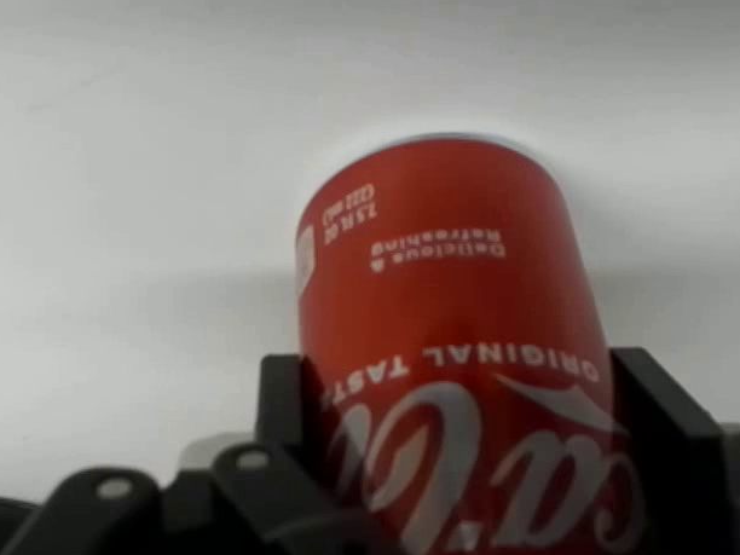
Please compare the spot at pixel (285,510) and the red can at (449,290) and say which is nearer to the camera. Between the spot at pixel (285,510) and the red can at (449,290), the one that comes first in depth is the spot at pixel (285,510).
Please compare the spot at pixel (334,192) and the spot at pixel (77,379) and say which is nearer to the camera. Between the spot at pixel (334,192) and the spot at pixel (77,379), the one that comes first in depth is the spot at pixel (334,192).
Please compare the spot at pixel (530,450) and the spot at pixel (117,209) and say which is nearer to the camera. Between the spot at pixel (530,450) and the spot at pixel (117,209), the one that comes first in depth is the spot at pixel (530,450).
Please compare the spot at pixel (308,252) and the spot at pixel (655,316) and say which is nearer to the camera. Between the spot at pixel (308,252) and the spot at pixel (655,316), the one that comes first in depth is the spot at pixel (308,252).
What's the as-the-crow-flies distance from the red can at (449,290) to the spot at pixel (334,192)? Measured point to point, the red can at (449,290) and the spot at pixel (334,192) are 3.6 centimeters apart.
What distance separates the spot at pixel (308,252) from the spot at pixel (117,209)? The direct distance between the spot at pixel (308,252) and the spot at pixel (117,209) works out to 4.1 centimeters.
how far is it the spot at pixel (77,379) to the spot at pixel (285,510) Going straight from the spot at pixel (77,379) to the spot at pixel (285,510) covers 13.5 centimeters.
